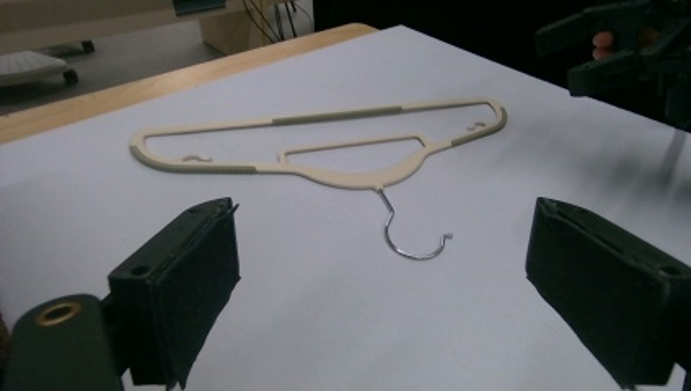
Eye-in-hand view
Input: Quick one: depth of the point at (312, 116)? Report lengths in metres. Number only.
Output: 0.381
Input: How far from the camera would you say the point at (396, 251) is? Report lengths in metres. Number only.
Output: 0.267
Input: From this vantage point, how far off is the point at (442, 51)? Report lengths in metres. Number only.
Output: 0.558
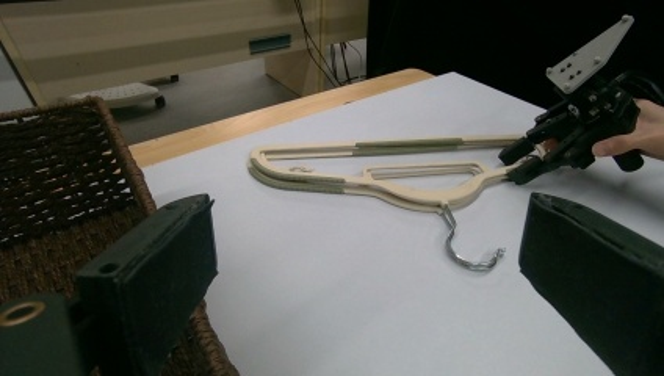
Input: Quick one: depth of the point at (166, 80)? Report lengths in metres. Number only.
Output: 2.041
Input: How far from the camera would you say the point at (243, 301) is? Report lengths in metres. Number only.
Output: 0.280
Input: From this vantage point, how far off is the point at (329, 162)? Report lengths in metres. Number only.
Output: 0.437
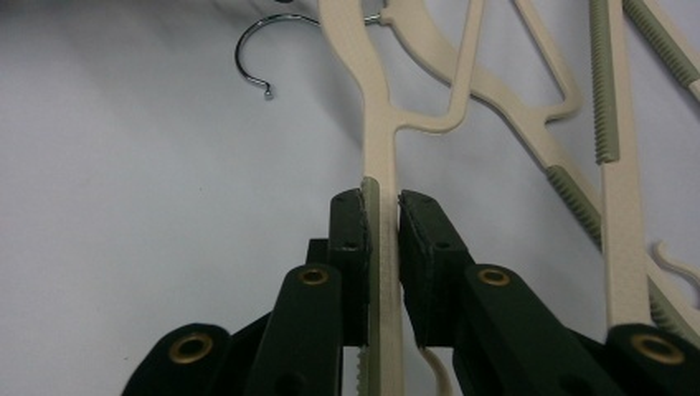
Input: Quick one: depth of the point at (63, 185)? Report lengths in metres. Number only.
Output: 0.158
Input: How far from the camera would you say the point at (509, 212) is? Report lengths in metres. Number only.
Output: 0.140
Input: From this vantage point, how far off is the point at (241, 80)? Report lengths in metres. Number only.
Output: 0.175
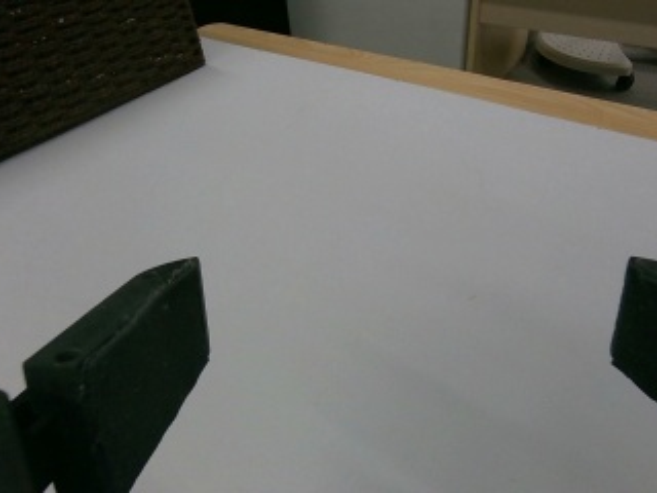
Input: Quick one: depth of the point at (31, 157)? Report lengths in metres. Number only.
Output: 0.421
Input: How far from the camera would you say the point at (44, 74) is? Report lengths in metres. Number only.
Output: 0.417
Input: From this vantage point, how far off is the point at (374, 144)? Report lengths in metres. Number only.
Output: 0.369
